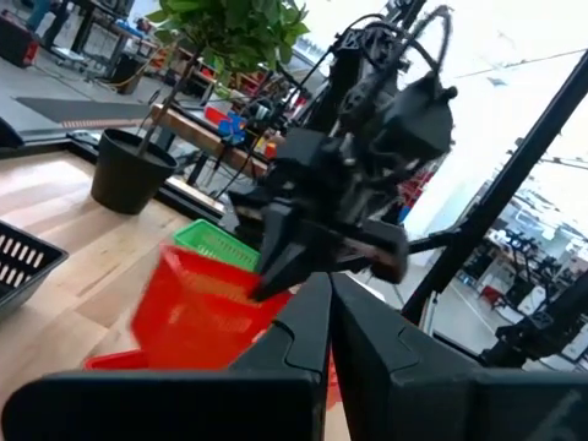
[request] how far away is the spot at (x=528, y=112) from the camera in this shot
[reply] 423.0 centimeters
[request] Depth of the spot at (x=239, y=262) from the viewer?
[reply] 62.1 centimeters
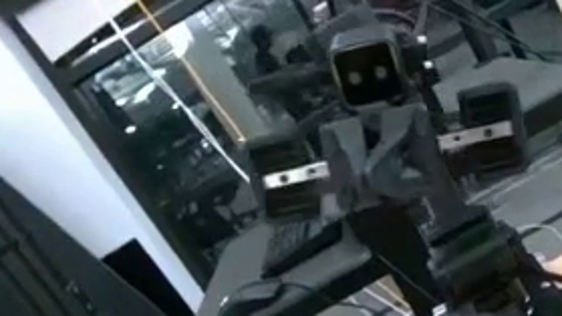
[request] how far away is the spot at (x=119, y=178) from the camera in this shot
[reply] 372.2 centimeters
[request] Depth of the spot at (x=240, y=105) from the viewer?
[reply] 364.5 centimeters
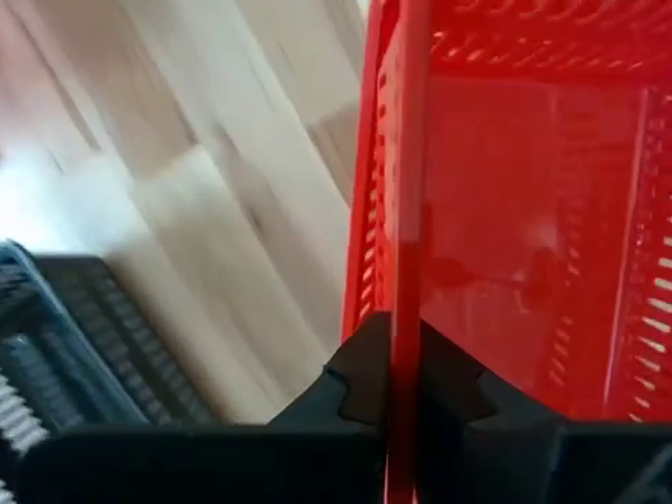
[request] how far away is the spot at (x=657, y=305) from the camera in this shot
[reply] 18.2 centimeters
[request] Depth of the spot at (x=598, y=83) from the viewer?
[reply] 17.6 centimeters
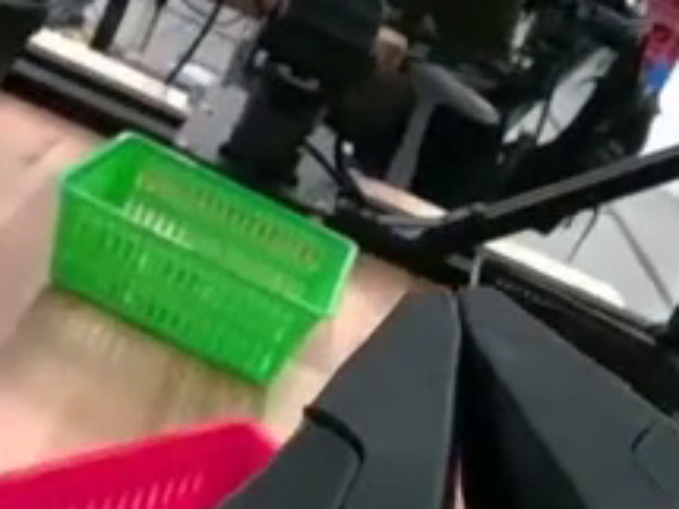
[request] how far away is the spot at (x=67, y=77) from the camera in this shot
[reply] 79.4 centimeters
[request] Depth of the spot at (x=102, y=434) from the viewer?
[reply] 45.6 centimeters
